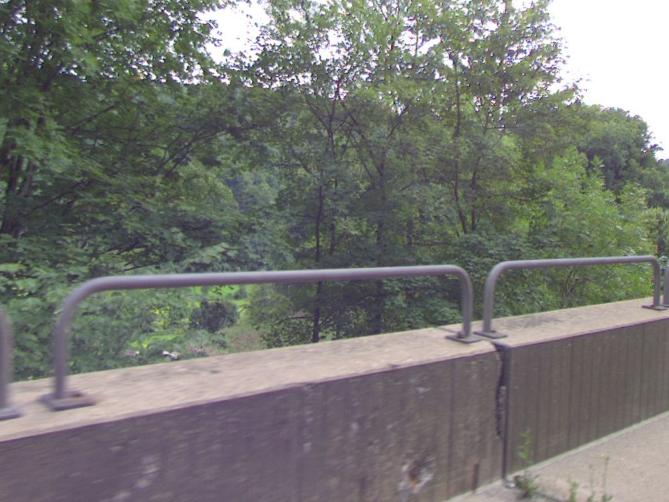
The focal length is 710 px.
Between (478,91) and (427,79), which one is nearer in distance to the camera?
(427,79)

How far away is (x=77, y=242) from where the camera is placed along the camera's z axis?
1237cm

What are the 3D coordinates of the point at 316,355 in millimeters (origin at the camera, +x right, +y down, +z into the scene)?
(-489, 2572, 18245)

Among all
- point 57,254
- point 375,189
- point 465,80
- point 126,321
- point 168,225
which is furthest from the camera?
point 375,189

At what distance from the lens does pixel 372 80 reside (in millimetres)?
14676

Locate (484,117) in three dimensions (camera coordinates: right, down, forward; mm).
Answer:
(3832, -3299, 18410)

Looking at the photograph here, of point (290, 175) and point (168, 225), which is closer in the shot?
point (168, 225)

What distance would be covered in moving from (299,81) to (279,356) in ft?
21.7

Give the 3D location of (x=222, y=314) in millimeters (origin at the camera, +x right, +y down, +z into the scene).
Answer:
(-2319, 1255, 14401)

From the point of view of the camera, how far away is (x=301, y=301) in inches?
638

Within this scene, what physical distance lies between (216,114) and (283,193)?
10.5ft

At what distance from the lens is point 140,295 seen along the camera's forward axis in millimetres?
9721

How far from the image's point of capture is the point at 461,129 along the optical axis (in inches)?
672

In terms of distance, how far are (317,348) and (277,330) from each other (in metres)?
1.98

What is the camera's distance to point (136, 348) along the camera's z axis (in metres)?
9.66

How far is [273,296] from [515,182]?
7.84m

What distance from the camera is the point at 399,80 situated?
13994mm

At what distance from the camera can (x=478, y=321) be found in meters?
18.7

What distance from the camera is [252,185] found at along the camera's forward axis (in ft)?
44.4

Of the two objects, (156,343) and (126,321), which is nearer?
(126,321)

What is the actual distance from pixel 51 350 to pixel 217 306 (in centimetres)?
478

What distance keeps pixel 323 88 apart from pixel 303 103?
87 centimetres

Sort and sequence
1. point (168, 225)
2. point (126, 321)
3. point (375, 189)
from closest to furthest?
point (126, 321), point (168, 225), point (375, 189)
